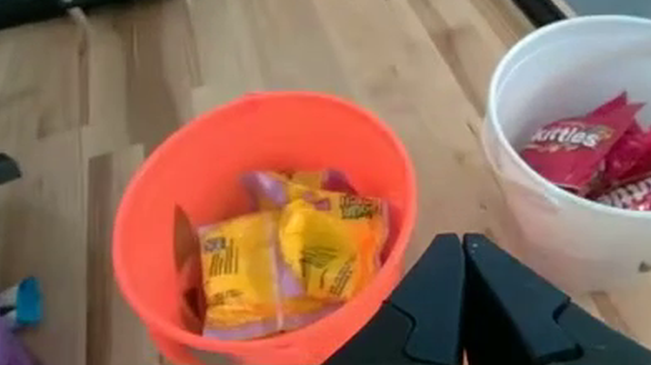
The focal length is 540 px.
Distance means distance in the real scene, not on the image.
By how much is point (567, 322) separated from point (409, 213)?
0.20 m

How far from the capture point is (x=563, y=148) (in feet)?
0.99

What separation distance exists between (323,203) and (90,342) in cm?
18.3

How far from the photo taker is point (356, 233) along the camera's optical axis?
0.972 ft

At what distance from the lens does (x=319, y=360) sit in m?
0.24

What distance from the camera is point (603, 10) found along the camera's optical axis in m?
1.74

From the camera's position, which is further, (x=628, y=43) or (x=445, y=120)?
(x=445, y=120)

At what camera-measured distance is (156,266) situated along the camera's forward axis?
284 mm

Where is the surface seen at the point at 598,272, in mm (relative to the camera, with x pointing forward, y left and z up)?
(292, -158, -53)

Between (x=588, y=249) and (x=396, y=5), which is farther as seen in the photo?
(x=396, y=5)

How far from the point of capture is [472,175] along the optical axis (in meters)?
0.39

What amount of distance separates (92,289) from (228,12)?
305 millimetres

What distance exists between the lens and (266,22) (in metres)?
0.55

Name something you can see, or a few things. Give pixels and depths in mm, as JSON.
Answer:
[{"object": "orange cup", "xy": [264, 107], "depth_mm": 313}, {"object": "white cup", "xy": [630, 27], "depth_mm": 299}]

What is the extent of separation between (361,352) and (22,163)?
49.1 centimetres

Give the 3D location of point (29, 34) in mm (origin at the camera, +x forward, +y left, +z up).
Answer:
(597, 297, 152)

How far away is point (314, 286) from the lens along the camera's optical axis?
283mm
